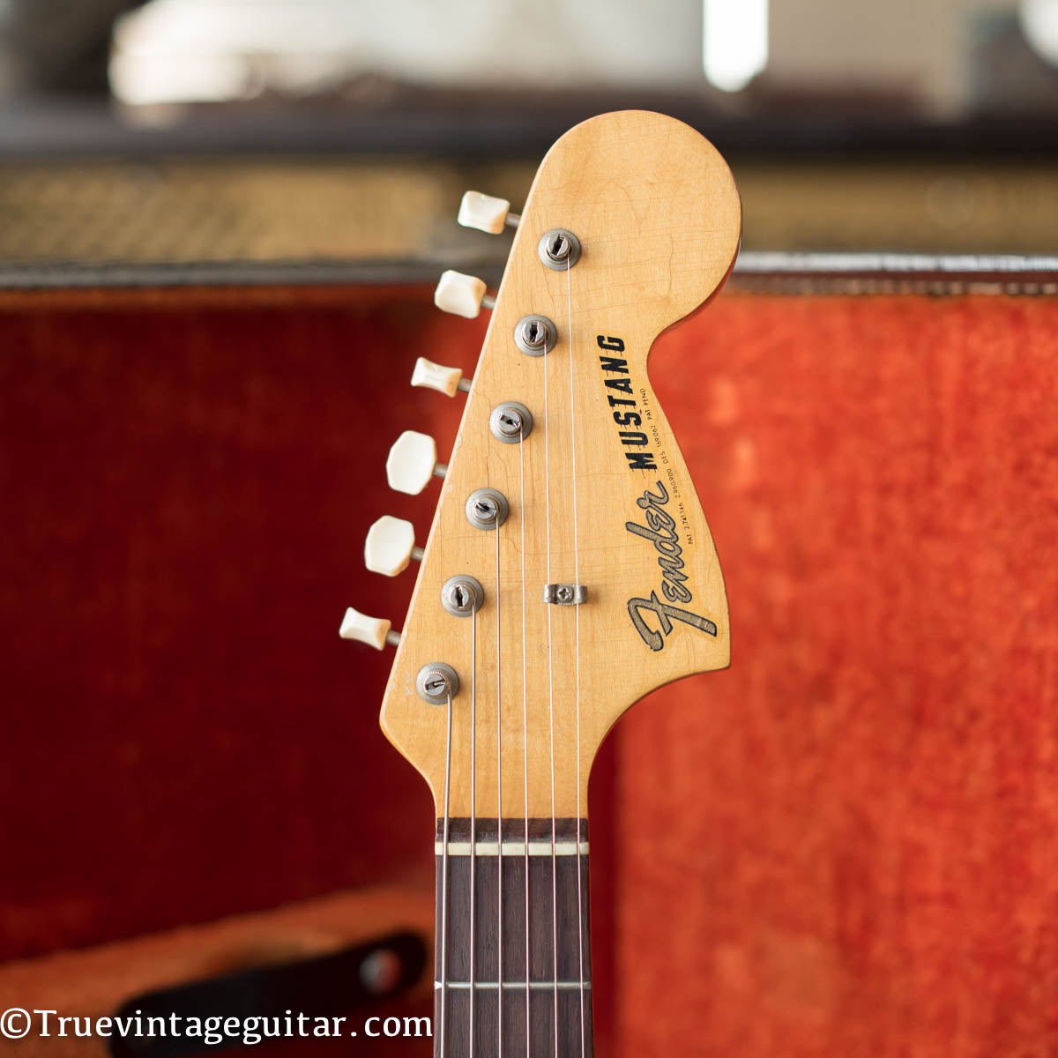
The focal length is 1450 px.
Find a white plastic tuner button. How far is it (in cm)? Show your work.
Pixel: (391, 546)
Edges: (380, 572), (401, 518)
Size in pixels = √((401 − 380)² + (572 − 518)²) = 58 px
Real size ≈ 1.5 cm
Depth = focal length × real size / size in pixels = 1450 × 1.5 / 58 = 37.5 cm
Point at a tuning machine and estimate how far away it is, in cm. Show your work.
Pixel: (487, 212)
Edges: (459, 206), (519, 220)
Size in pixels = √((519 − 459)² + (220 − 206)²) = 62 px
Real size ≈ 1.6 cm
Depth = focal length × real size / size in pixels = 1450 × 1.6 / 62 = 37.4 cm
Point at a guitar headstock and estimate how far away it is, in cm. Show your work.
Pixel: (566, 481)
Edges: (497, 815), (645, 116)
Size in pixels = √((645 − 497)² + (815 − 116)²) = 714 px
Real size ≈ 18.9 cm
Depth = focal length × real size / size in pixels = 1450 × 18.9 / 714 = 38.4 cm
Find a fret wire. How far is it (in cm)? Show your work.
Pixel: (513, 984)
Edges: (434, 984), (591, 984)
Size in pixels = 591 − 434 = 157 px
Real size ≈ 4.2 cm
Depth = focal length × real size / size in pixels = 1450 × 4.2 / 157 = 38.8 cm
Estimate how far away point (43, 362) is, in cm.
50.5
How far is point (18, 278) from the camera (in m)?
0.468
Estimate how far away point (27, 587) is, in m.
0.507
